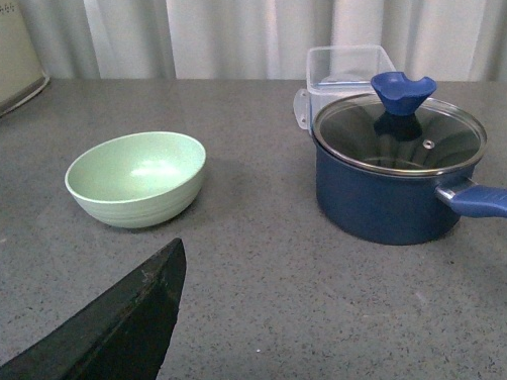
The pot at (425,190) sits on which side of the fingers, left or right?
1. left 2. right
2. right
The pot at (425,190): how far in front of the fingers, along the direction the hand points?
1. 89.9 centimetres 2. 54.7 centimetres 3. 33.3 centimetres 4. 20.3 centimetres
4. 20.3 centimetres
